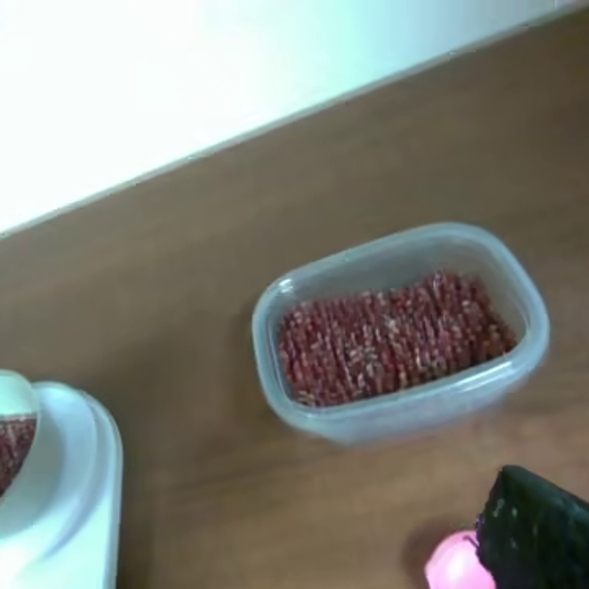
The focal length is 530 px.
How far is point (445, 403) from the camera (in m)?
0.277
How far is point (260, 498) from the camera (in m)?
0.347
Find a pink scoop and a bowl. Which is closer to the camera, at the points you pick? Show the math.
Pink scoop: at (454, 557), depth ≈ 27.1 cm
Bowl: at (395, 260), depth ≈ 35.0 cm
Depths: 27.1 < 35.0
Answer: pink scoop
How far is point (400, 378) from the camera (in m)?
0.320
